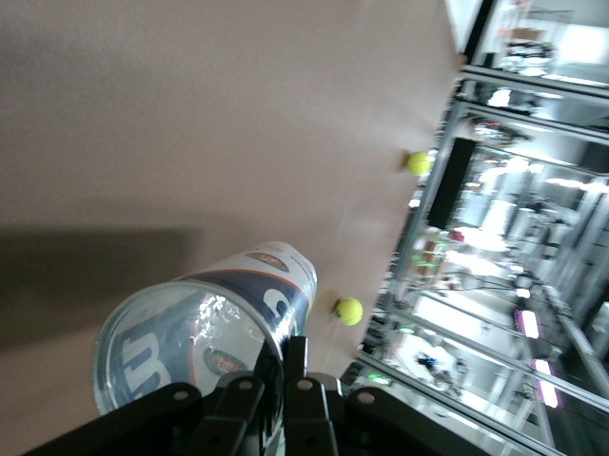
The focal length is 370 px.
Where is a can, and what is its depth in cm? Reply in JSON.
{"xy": [195, 328], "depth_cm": 20.7}
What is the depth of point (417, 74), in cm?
82.2
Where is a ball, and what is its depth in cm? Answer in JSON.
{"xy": [347, 309], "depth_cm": 90.9}
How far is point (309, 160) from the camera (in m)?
0.492
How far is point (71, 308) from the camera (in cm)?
24.8
